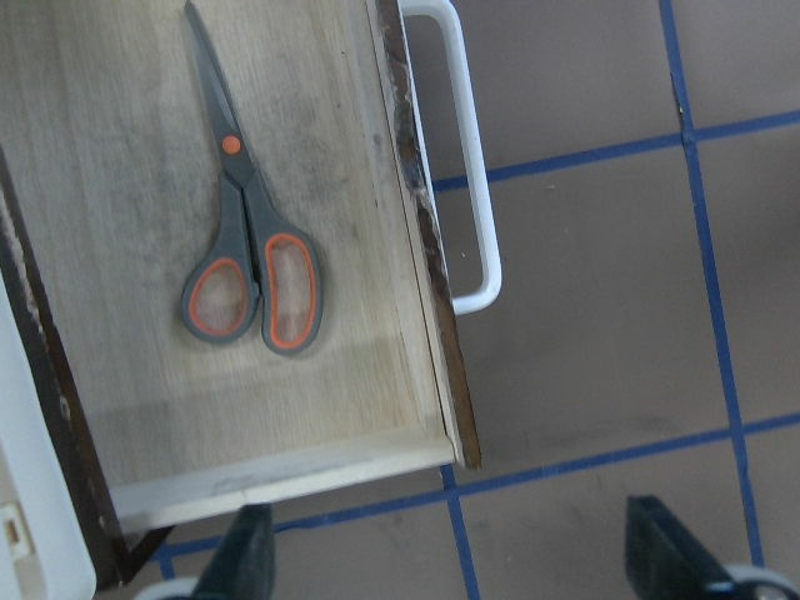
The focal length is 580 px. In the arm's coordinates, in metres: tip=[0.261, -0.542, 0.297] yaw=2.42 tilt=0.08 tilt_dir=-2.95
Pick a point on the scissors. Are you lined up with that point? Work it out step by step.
Scissors: at (263, 256)
Going straight down, the gripper lands at: (411, 391)
Offset right in the picture ~ -0.080 m
Offset up in the picture ~ 0.079 m
Picture right, in the arm's axes = (cos(yaw), sin(yaw)) = (cos(2.42), sin(2.42)) = (-0.751, 0.661)
Picture up, in the arm's axes = (-sin(yaw), cos(yaw)) = (-0.661, -0.751)
Move = offset right * picture right + offset up * picture up = -0.080 * (-0.751, 0.661) + 0.079 * (-0.661, -0.751) = (0.008, -0.112) m
New position = tip + move = (0.261, -0.542) + (0.008, -0.112) = (0.269, -0.654) m
Length of the move = sqrt(0.008**2 + (-0.112)**2) = 0.112 m
Lined up (within 0.02 m)? 0.112 >= 0.02, so no
